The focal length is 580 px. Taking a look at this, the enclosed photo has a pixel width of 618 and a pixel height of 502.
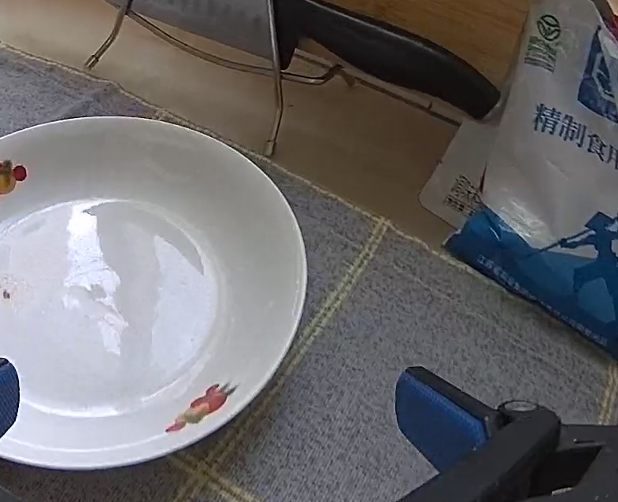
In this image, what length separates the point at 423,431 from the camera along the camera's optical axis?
122mm

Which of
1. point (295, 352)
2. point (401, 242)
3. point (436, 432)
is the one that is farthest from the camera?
point (401, 242)

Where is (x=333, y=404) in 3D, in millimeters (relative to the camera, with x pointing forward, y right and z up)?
(237, 11, -63)

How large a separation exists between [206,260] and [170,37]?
0.21 metres

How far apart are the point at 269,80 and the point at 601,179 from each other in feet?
0.73

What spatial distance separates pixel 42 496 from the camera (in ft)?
0.61

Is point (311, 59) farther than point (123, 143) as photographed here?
Yes

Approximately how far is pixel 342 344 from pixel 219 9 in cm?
19.8

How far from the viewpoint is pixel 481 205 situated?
0.29 metres

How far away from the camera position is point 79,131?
0.907ft

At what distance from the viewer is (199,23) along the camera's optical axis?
1.068ft

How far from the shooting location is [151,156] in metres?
0.28

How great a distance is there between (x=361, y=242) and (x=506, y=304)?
81 millimetres

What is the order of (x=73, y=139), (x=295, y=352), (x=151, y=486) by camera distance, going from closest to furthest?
(x=151, y=486) < (x=295, y=352) < (x=73, y=139)

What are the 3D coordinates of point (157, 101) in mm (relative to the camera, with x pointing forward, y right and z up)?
(348, -93, 94)

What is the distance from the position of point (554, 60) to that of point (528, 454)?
0.830 ft

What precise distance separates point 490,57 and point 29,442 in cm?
27.4

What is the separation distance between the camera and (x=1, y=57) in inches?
13.84

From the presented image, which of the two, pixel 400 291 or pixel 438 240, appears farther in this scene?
pixel 438 240

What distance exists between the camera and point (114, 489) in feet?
0.64

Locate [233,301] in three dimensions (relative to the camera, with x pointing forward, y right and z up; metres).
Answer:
(0.249, -0.032, -0.022)

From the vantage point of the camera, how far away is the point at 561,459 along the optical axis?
86 millimetres

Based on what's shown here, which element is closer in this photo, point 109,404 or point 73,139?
point 109,404
